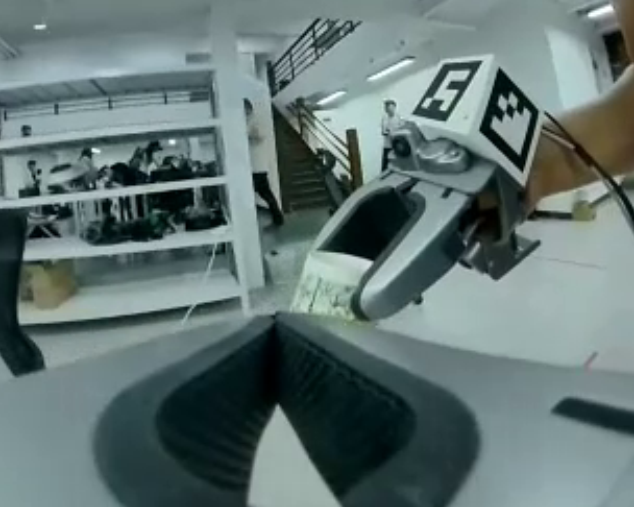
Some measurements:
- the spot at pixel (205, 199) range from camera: 249 cm.
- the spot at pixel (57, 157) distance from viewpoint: 187 cm.
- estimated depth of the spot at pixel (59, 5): 166 cm.
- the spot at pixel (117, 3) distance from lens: 193 cm.
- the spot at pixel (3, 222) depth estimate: 73 cm.
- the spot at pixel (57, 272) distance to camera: 202 cm.
